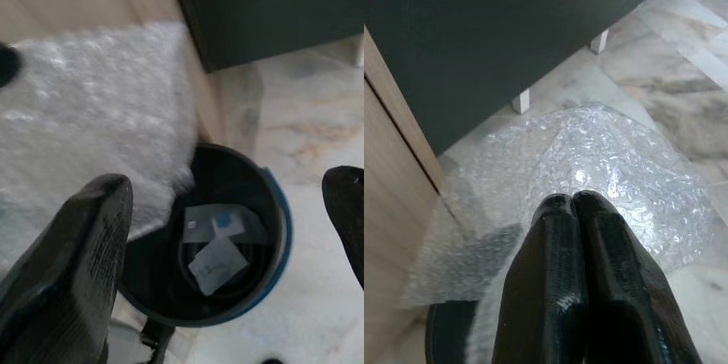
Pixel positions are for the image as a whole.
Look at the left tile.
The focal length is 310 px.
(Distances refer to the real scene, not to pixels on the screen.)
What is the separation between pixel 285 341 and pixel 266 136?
0.495 meters

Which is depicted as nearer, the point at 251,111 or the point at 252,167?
the point at 252,167

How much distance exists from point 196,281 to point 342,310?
0.309 metres

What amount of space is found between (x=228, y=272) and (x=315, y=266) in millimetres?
195

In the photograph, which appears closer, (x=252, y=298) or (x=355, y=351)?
(x=252, y=298)

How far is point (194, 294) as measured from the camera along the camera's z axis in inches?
24.19

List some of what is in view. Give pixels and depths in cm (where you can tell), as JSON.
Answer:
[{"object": "bubble wrap", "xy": [80, 105]}, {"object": "bin", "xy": [280, 220], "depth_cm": 44.4}]

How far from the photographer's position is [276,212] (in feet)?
1.463

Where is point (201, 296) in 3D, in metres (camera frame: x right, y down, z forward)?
(0.038, 0.228, 0.607)

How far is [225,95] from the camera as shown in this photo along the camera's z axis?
88.0 centimetres

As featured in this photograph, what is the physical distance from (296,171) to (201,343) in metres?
0.466

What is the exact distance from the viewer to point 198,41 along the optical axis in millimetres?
588

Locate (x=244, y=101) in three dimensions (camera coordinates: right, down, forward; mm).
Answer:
(177, -230, 858)

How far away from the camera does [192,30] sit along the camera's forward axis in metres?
0.563

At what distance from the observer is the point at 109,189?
0.267 feet

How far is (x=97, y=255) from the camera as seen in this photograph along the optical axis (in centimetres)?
7.0

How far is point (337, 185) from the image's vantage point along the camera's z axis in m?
0.088
